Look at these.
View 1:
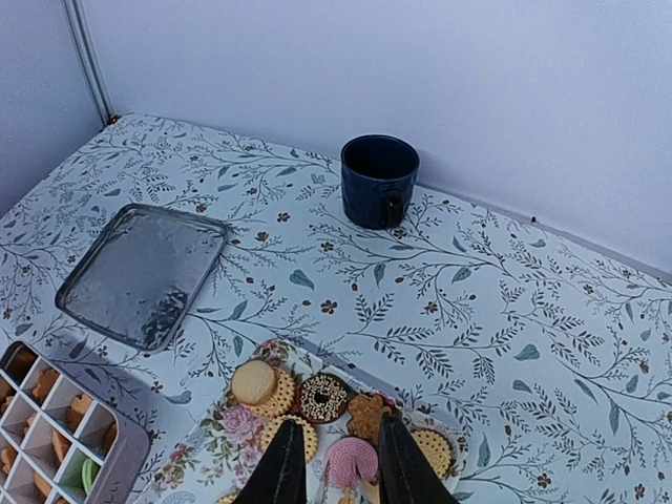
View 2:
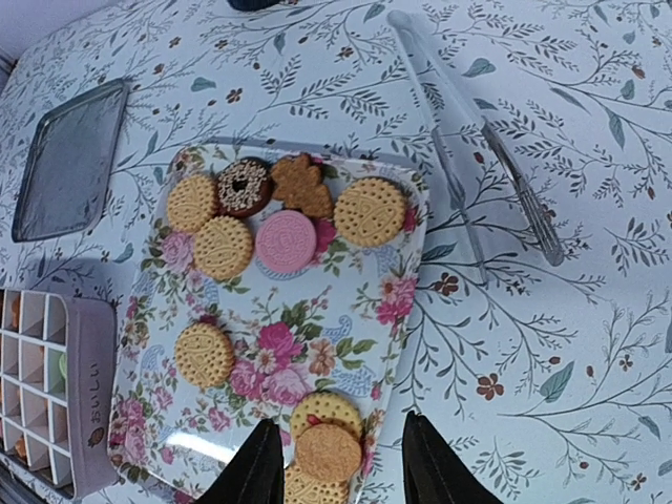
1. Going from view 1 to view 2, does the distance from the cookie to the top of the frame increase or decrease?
Decrease
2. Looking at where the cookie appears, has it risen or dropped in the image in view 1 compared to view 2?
Dropped
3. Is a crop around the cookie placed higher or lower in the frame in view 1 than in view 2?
Lower
